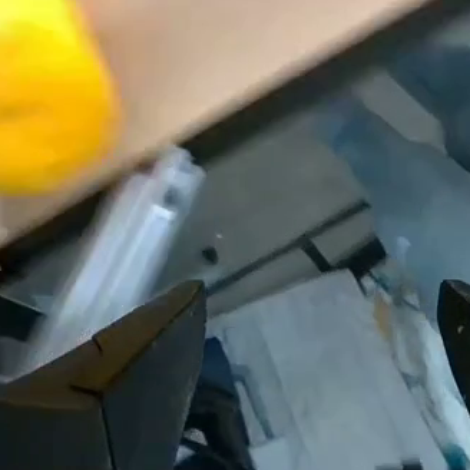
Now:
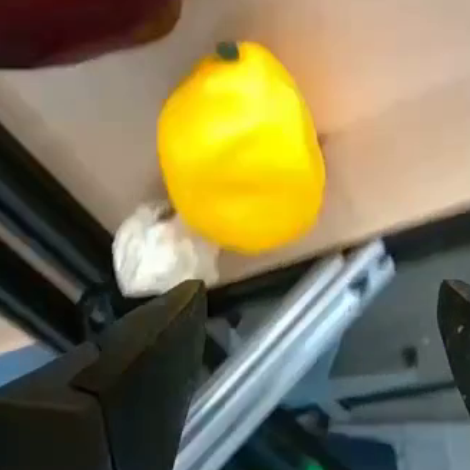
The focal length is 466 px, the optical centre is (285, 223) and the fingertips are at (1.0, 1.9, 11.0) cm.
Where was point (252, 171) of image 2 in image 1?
[14, 81]
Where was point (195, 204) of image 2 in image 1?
out of view
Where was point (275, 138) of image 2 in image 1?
[36, 35]
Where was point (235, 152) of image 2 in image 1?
out of view
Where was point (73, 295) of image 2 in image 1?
out of view
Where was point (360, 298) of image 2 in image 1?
[177, 212]
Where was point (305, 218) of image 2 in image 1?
[97, 136]
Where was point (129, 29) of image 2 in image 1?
out of view
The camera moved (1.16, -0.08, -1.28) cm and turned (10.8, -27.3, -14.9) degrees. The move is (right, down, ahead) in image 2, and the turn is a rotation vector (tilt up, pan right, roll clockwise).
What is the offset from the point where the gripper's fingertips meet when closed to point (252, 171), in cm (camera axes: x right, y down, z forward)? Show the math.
In image 1: (14, 81)
Lens distortion: small
With the camera's turn undone = (14, 81) rotated by (-10.8, 27.3, 14.9) degrees = (292, 157)
Disparity in x = 292 - 252 = 40 px
Pixels from centre = 292 - 285 = 7 px
Depth = (focal length * move right - pixels from centre * move ahead) / disparity = (466 * 1.16 - 7 * (-1.28)) / 40 = (540.56 - (-8.96)) / 40 = 549.52 / 40 = 13.7 cm
Right of the camera = (x - centre x) * depth / focal length = (252 - 285) * 13.7 / 466 = -1.0 cm
Down from the camera = (y - centre y) * depth / focal length = (171 - 223) * 13.7 / 466 = -1.5 cm
Offset = (right, down, depth) - fingertips = (-1.0, -1.5, 13.7) - (1.0, 1.9, 11.0) = (-2.0, -3.4, 2.7) cm
Between the fingers? no
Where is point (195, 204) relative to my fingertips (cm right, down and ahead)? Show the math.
In image 1: out of view, so can't triangulate
Estimated depth ~ 14.9 cm
Right of the camera = (x - centre x) * depth / focal length = (195 - 285) * 14.9 / 466 = -2.9 cm
Down from the camera = (y - centre y) * depth / focal length = (204 - 223) * 14.9 / 466 = -0.6 cm
Offset = (right, down, depth) - fingertips = (-2.9, -0.6, 14.9) - (1.0, 1.9, 11.0) = (-3.9, -2.5, 3.9) cm
Between the fingers? no
